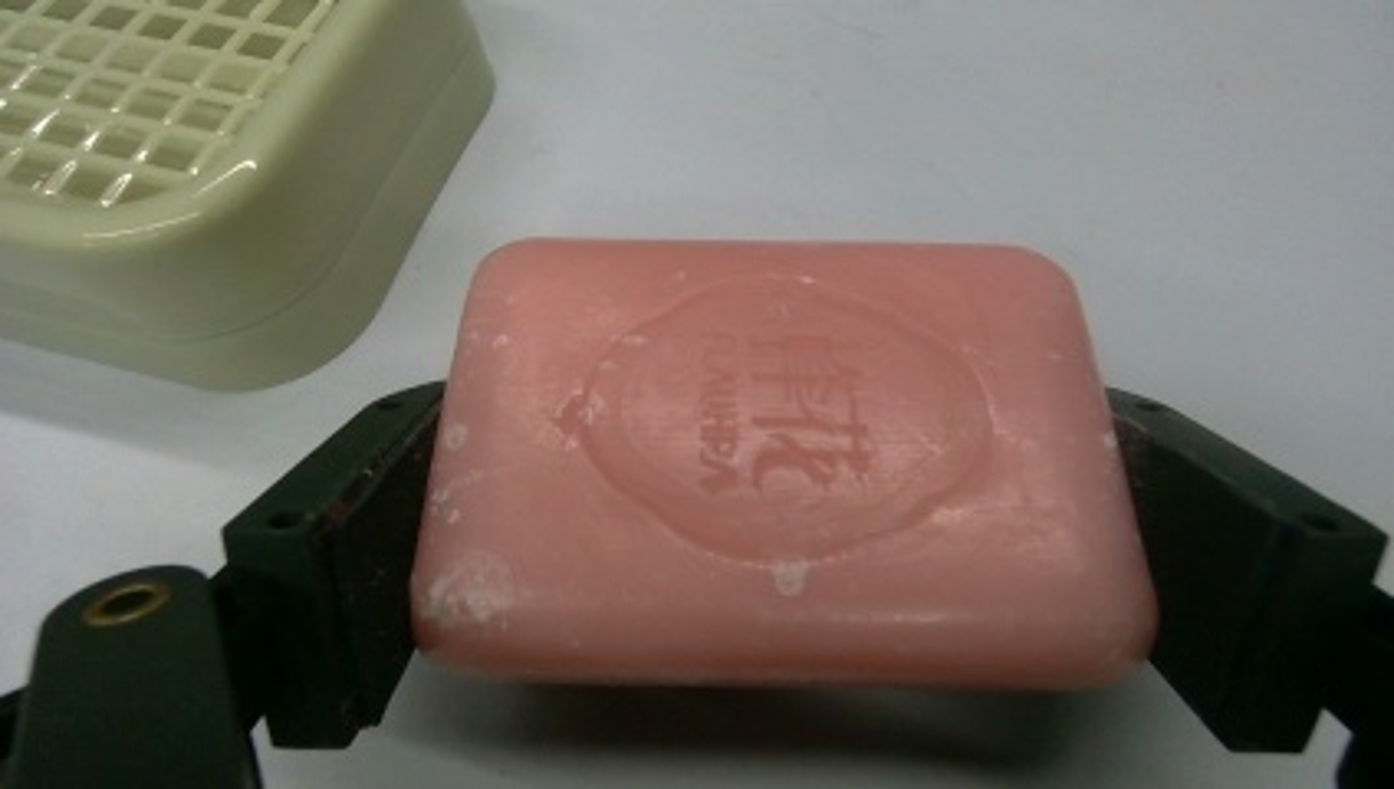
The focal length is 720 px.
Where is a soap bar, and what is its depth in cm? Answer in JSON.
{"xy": [780, 461], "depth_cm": 6.9}
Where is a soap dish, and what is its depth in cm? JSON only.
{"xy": [212, 169], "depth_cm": 8.9}
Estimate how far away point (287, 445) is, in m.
0.107
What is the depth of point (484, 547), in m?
0.065
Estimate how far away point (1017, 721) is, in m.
0.091
